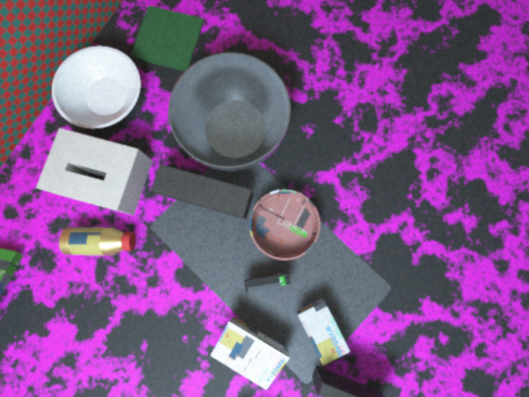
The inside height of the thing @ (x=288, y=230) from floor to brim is 3.0 centimeters.
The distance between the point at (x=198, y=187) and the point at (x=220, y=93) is 18.2 centimeters.
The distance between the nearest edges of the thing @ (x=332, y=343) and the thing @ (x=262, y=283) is 4.7 centimeters.
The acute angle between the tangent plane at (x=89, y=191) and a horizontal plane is 0 deg.
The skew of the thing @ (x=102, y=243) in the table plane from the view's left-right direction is 1 deg.
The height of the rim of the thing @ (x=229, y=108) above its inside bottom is 8.4 centimeters.
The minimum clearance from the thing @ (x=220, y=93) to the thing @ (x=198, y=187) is 1.7 centimeters.
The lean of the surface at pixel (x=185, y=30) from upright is 90 deg.
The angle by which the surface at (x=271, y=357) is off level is 38 deg.
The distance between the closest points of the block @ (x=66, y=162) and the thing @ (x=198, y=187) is 3.3 centimeters.
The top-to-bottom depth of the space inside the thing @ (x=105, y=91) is 3.7 centimeters.
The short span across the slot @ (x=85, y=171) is 1.4 centimeters.
